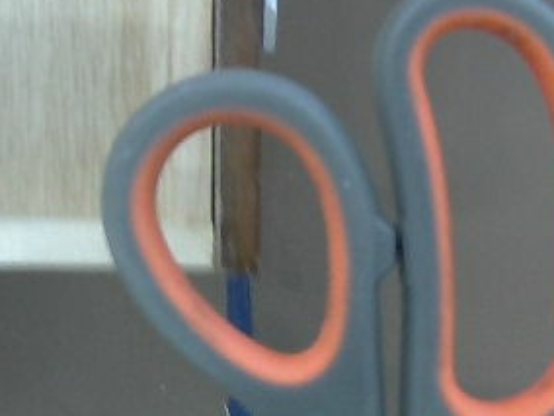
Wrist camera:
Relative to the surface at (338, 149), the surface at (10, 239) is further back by 73 mm.
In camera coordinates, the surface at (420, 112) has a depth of 143 mm.
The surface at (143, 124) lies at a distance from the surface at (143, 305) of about 29 mm.
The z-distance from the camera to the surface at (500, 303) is 369 mm.
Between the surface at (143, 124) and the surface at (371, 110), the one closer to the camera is the surface at (143, 124).
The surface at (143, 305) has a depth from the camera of 145 mm.
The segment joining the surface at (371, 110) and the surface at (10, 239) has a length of 191 mm.
